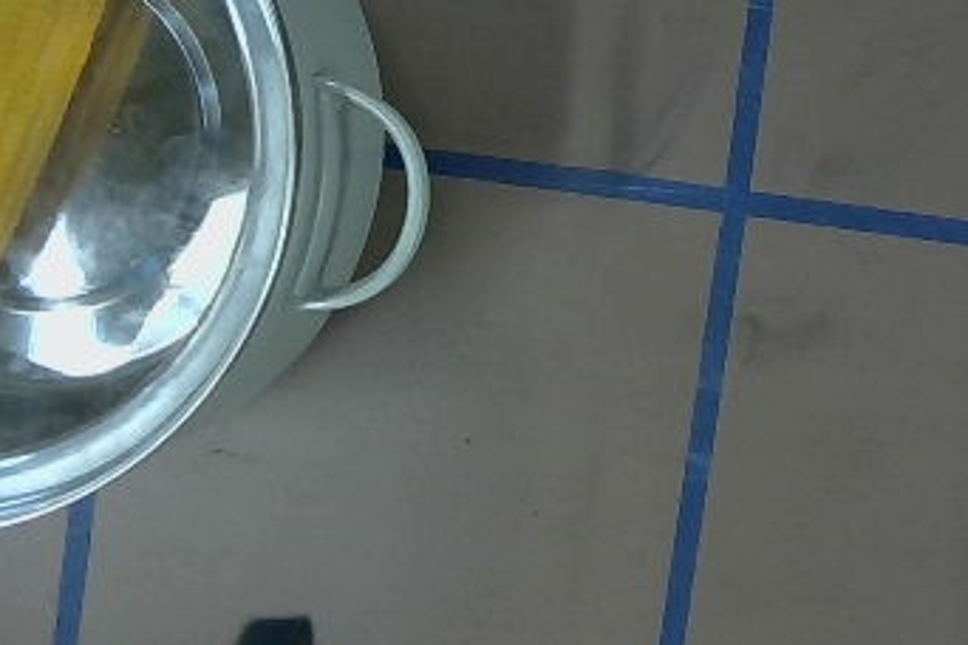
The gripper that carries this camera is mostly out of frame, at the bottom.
Tell me the distance between the camera and the pot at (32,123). Answer in cm.
43.9

What is the lateral distance, with direction, from the gripper tips to the pot (cm)?
left: 20.0

